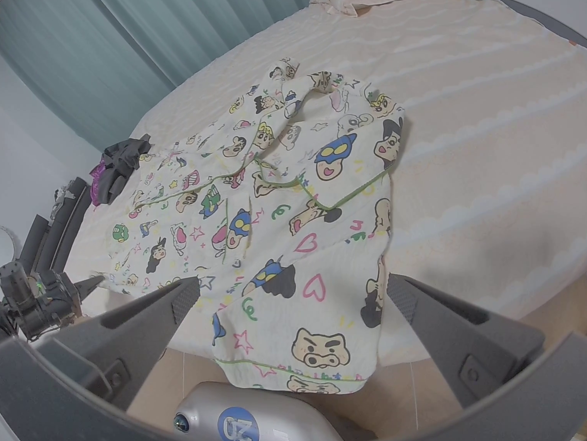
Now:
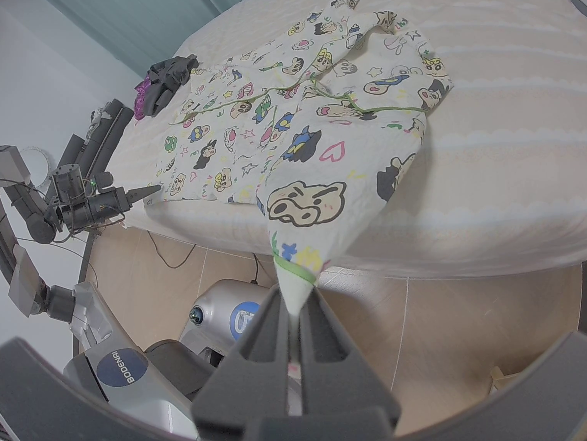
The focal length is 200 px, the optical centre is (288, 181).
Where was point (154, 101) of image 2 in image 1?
[108, 188]
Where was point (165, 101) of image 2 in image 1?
[119, 189]
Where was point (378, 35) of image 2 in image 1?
[316, 99]
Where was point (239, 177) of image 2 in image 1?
hidden
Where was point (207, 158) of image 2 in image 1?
[157, 260]
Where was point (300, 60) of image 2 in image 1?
[242, 140]
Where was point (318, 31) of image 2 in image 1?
[258, 107]
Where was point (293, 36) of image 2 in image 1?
[234, 114]
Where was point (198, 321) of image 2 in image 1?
[185, 429]
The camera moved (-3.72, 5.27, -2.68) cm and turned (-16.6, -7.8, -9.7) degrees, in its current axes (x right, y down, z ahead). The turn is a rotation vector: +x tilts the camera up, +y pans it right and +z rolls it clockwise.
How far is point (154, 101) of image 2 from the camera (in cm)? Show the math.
In image 1: (108, 188)
Lens distortion: too large to triangulate
Estimated depth ≈ 64.5 cm
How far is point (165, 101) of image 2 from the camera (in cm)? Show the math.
In image 1: (119, 189)
Lens distortion: too large to triangulate
Estimated depth ≈ 65.9 cm
